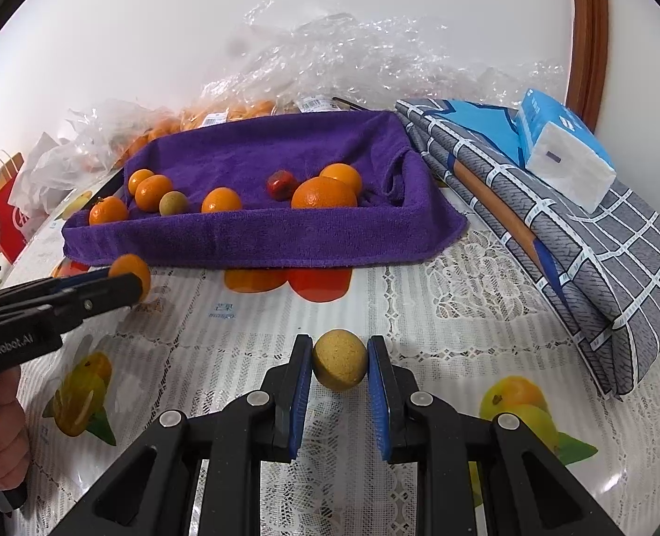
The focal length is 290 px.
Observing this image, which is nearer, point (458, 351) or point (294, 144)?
point (458, 351)

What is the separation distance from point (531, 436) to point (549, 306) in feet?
0.400

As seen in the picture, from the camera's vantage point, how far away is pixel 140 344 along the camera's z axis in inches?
5.78

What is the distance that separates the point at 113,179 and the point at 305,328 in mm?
306

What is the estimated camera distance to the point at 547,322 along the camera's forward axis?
0.133 meters

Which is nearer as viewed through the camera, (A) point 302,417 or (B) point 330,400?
(A) point 302,417

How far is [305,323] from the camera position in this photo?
15.2 centimetres

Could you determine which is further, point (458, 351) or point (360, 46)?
point (360, 46)

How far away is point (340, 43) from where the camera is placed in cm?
34.3

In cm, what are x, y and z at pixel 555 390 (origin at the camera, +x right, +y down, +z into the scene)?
(11.5, 6.3, 10.4)

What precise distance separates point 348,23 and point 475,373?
486 mm

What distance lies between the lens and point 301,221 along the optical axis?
6.35 inches

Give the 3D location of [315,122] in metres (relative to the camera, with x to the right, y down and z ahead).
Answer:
(-0.018, -0.169, 0.303)

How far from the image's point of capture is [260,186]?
0.788 ft

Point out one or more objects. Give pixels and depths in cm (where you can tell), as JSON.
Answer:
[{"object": "tissue pack", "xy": [563, 158], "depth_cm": 17.3}, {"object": "folded checked cloth", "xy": [591, 242]}, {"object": "fruit-print tablecloth", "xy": [451, 327], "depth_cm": 14.1}, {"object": "small tan round fruit", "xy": [340, 359], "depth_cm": 10.6}]

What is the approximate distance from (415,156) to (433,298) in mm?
113

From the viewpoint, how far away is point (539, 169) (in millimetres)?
193

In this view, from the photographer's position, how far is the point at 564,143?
0.164 meters
